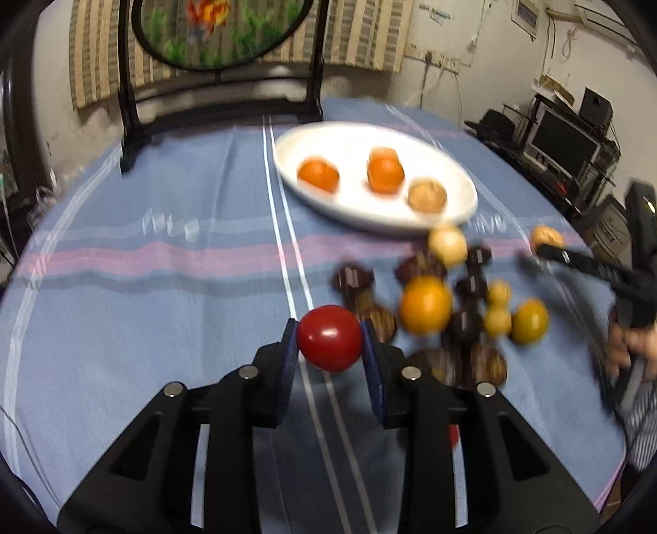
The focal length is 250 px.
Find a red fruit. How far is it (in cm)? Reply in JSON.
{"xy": [329, 338], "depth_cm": 10.2}
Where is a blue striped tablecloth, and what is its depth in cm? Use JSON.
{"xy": [164, 287], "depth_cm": 16.4}
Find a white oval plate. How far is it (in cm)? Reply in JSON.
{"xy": [320, 135], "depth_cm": 33.9}
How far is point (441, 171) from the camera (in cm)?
32.3
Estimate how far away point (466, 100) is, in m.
1.017
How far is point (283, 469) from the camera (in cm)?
9.9
